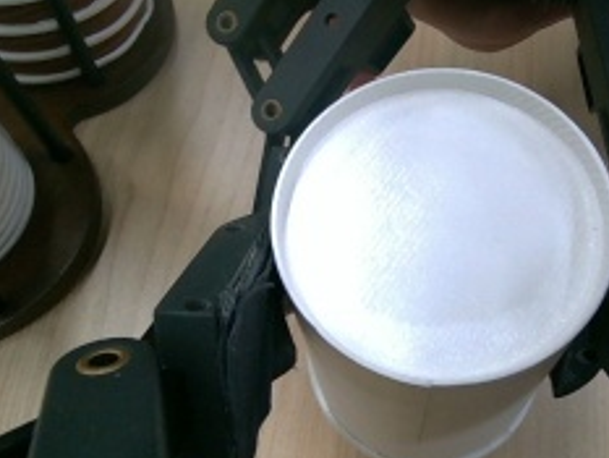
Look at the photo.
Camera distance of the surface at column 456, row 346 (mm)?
~75 millimeters
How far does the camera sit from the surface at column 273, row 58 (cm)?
~13.8 centimeters
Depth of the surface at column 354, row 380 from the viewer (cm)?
~8.5 centimeters
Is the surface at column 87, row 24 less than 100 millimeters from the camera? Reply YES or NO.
NO
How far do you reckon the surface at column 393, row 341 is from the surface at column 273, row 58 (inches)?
~3.4 inches
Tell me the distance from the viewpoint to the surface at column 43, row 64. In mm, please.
~246 millimeters
